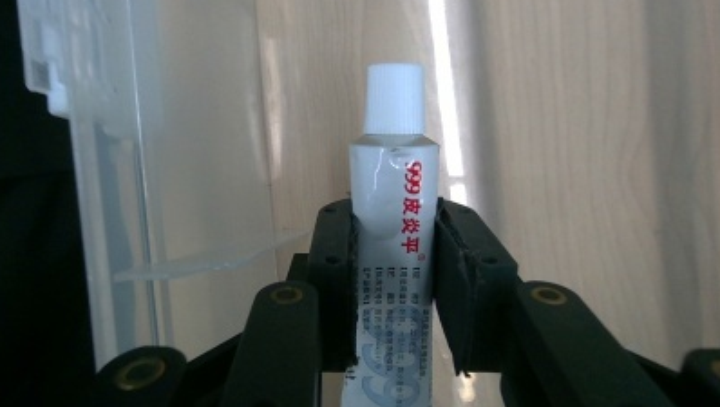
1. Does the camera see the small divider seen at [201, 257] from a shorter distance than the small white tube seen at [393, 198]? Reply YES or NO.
NO
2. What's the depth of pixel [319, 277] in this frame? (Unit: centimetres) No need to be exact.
8 centimetres
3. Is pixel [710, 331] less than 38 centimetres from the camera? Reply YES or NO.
YES
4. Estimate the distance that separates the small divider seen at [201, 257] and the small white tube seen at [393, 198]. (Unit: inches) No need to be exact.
4 inches
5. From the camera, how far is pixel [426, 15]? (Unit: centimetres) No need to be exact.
17 centimetres
